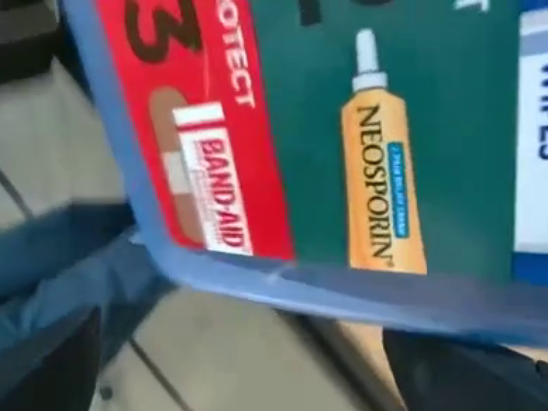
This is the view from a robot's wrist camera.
In image space from the wrist cam, does the gripper go up or down toward the box seen at (355, 141)? Reply in plain English.
Aiming the end effector at the box seen at (355, 141) requires, in the camera image, a move up.
